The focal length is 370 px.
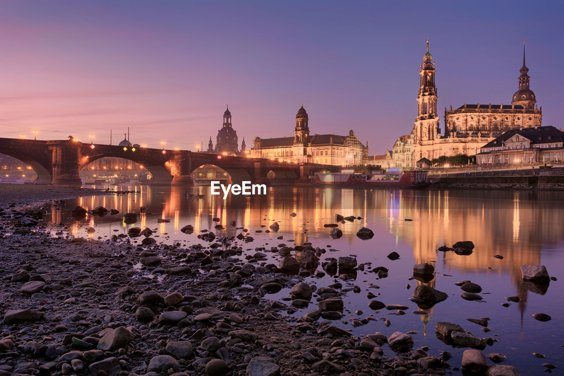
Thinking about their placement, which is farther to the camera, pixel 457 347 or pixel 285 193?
pixel 285 193

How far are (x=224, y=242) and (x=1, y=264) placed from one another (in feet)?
24.1

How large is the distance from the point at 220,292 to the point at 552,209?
126ft

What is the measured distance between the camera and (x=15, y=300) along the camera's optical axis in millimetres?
7164

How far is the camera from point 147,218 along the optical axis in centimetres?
2488

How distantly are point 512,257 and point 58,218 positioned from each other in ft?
80.7

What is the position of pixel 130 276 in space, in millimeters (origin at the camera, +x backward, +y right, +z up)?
(-9406, -3879, -2252)

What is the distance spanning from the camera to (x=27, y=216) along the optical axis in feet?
72.7

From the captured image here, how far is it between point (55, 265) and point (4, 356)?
233 inches

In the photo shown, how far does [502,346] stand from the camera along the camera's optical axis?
5.82 meters

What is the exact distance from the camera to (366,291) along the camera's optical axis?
8609 mm

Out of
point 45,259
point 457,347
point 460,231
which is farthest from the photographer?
point 460,231

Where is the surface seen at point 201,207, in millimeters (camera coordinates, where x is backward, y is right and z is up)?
(-35906, -7845, -1934)

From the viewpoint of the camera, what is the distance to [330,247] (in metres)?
14.5

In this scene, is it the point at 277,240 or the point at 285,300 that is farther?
the point at 277,240

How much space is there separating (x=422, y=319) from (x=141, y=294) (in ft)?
17.9

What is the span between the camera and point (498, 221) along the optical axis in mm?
25484

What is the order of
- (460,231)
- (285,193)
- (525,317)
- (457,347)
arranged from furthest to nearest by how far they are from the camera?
(285,193)
(460,231)
(525,317)
(457,347)

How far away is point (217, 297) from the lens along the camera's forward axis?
770cm

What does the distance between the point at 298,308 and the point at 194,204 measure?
34.9m

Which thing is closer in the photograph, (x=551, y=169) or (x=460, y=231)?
(x=460, y=231)

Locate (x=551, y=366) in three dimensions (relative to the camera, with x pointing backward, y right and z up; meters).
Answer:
(-5.20, 3.82, -2.53)

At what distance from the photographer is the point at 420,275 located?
10180 millimetres
